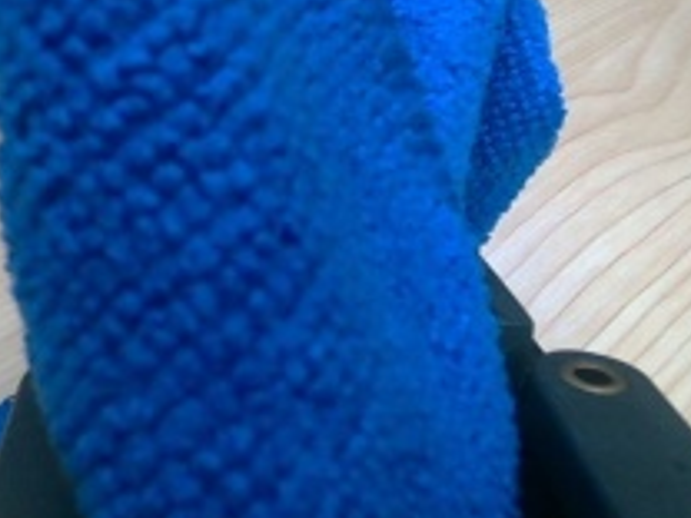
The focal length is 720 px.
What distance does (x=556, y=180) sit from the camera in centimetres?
23.4

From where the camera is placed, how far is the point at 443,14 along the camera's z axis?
0.08 m

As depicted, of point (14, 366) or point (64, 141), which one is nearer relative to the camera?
point (64, 141)

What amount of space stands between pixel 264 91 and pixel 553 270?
17.5 centimetres

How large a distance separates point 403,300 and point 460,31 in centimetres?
3.5

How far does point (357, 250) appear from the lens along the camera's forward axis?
0.194 ft

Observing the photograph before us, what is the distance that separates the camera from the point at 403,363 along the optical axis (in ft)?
0.20

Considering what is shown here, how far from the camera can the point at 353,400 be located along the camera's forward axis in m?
0.06

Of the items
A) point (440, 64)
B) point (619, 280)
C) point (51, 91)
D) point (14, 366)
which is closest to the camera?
point (51, 91)

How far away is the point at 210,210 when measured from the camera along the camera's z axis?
0.166 feet

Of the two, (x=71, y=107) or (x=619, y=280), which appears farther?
(x=619, y=280)

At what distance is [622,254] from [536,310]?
3.6 cm

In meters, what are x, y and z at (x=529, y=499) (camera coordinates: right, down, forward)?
(0.018, 0.024, 0.077)

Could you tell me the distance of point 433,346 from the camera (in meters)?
0.07

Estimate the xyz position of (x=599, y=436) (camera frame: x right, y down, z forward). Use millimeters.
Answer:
(23, 16, 71)

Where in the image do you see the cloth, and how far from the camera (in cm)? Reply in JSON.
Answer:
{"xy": [247, 237], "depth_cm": 5.2}

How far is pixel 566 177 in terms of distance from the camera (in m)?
0.23

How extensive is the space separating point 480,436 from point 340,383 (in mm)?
22
